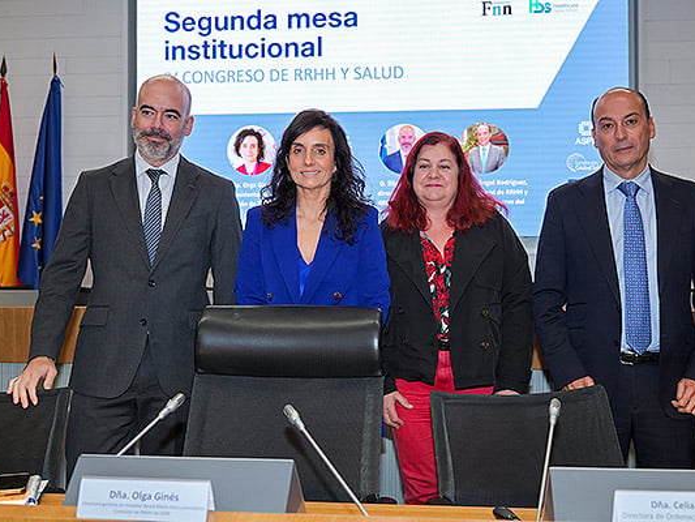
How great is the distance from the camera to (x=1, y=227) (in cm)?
441

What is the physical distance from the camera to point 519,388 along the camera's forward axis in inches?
101

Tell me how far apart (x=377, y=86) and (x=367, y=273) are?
201 cm

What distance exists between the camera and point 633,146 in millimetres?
2534

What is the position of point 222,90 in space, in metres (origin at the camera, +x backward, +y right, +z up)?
(-4.30, -0.66, 0.90)

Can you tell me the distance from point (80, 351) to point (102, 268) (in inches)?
10.5

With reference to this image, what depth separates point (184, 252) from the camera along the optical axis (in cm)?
253

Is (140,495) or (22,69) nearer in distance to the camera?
(140,495)

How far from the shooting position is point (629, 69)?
13.3 ft

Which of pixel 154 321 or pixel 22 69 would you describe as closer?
pixel 154 321

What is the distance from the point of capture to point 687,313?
8.20 feet

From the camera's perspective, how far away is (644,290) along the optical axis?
2487mm

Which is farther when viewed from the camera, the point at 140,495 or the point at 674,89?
the point at 674,89

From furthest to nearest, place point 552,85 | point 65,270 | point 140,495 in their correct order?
point 552,85 → point 65,270 → point 140,495

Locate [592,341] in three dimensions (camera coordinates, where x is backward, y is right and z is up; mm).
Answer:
(-2478, 749, -245)

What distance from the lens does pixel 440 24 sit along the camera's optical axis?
4158 mm

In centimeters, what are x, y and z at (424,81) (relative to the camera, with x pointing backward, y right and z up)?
(-417, 39, 92)

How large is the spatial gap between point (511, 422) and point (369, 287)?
0.61m

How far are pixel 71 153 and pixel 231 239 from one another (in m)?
2.34

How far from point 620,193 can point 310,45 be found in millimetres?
2163

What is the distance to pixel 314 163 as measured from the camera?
2446 mm

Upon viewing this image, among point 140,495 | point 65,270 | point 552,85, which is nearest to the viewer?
point 140,495

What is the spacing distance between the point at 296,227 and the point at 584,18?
233 centimetres
